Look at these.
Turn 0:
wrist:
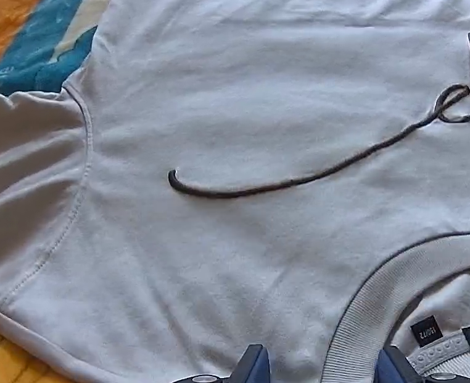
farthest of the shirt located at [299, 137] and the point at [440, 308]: the shirt located at [299, 137]
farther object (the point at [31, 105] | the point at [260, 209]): the point at [31, 105]
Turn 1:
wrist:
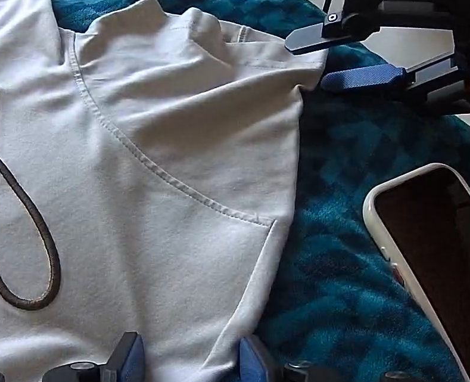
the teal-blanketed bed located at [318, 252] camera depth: 20 cm
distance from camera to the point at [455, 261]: 22 cm
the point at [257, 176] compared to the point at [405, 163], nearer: the point at [257, 176]
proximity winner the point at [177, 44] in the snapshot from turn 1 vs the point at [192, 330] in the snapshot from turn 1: the point at [192, 330] in the snapshot from turn 1
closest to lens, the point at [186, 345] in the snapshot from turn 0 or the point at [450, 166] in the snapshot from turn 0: the point at [186, 345] in the snapshot from turn 0
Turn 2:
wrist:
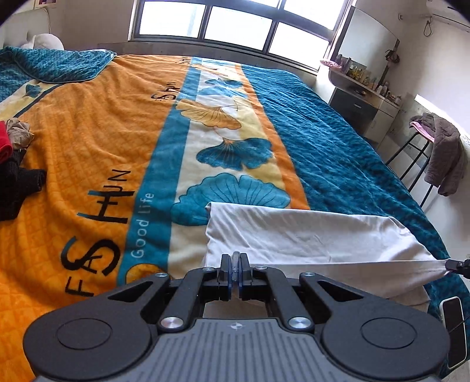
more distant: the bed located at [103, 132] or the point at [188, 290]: the bed located at [103, 132]
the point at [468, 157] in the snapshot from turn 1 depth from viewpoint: 27 cm
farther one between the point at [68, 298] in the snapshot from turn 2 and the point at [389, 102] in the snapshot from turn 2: the point at [389, 102] in the snapshot from turn 2
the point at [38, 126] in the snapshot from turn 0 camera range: 28 cm
